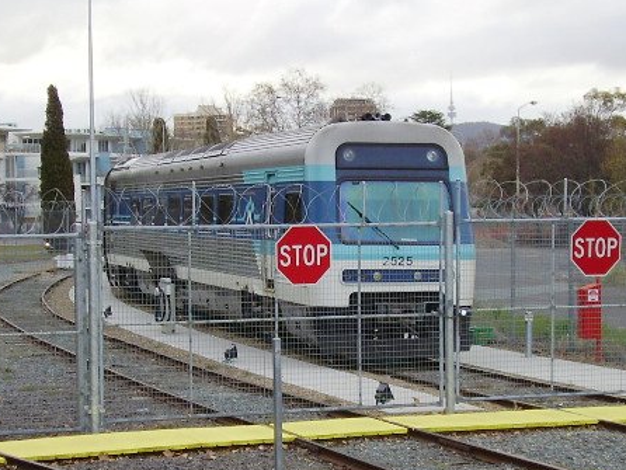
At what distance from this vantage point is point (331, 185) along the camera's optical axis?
17498 millimetres

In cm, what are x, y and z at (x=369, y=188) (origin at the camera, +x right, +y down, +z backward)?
(84, -68, -1774)

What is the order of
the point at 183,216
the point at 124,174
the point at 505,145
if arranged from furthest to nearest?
1. the point at 505,145
2. the point at 124,174
3. the point at 183,216

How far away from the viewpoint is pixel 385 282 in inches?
654

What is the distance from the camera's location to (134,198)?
26620mm

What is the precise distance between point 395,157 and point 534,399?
14.6 ft

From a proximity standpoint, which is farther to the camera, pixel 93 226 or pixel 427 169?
pixel 427 169

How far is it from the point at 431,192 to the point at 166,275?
4.80 meters

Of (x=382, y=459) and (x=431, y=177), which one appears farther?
(x=431, y=177)

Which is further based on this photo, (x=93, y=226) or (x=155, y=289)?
(x=155, y=289)

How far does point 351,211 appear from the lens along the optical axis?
17504 mm

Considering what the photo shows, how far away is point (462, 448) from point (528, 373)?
5.67 meters

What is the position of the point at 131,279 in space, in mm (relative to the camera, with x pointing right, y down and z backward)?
(-3261, 806, -21344)

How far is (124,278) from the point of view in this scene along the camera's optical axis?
22443mm

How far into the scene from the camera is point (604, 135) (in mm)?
67112

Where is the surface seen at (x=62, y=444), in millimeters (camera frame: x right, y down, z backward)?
(-2602, 2173, -12316)

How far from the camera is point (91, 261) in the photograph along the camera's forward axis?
1279 centimetres

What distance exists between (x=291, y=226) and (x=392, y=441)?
8.66ft

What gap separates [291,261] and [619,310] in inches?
305

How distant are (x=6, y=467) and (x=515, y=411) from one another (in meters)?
6.13

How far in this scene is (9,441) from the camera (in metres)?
12.6

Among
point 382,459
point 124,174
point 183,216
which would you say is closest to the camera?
point 382,459

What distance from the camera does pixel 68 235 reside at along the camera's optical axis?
12.6 metres
